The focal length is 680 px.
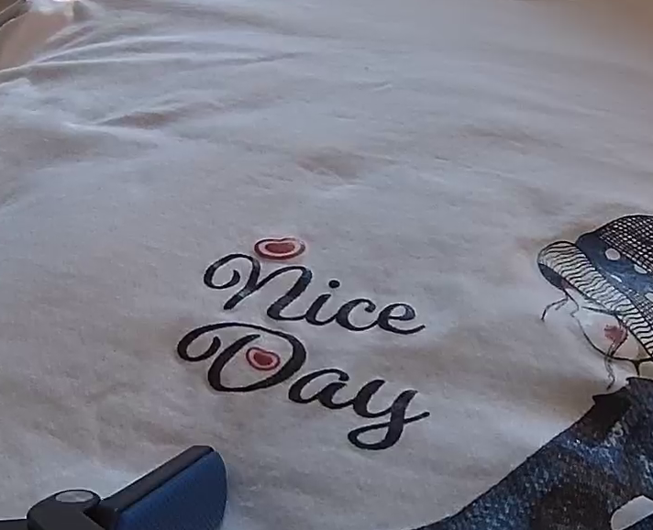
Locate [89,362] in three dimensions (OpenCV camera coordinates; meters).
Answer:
(-0.066, 0.026, 0.179)

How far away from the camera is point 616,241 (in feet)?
0.655

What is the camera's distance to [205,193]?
0.230 metres

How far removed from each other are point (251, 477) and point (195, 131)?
0.152m

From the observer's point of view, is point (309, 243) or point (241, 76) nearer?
point (309, 243)

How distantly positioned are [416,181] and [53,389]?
13.2cm

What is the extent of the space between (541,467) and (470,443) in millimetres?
18

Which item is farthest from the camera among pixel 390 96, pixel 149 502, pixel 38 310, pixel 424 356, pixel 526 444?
pixel 390 96

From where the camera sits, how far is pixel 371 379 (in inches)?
6.62

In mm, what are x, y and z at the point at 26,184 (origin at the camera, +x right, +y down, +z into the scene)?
(-116, -31, 243)

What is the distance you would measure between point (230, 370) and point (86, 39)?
0.246 meters

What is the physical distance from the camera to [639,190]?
217 mm

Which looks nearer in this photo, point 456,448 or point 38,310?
point 456,448

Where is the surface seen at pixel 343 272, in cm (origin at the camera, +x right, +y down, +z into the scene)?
(0.5, 0.2, 19.8)

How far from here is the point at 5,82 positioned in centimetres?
30.9

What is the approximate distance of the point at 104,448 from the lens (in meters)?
0.159

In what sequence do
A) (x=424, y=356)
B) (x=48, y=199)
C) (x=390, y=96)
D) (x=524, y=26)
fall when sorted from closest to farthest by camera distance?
(x=424, y=356) → (x=48, y=199) → (x=390, y=96) → (x=524, y=26)

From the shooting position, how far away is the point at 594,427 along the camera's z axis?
0.152 m

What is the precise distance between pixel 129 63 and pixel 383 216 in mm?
170

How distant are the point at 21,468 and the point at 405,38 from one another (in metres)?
0.252

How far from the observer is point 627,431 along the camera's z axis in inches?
5.91

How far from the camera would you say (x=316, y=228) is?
0.213 meters

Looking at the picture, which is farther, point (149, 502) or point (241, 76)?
point (241, 76)
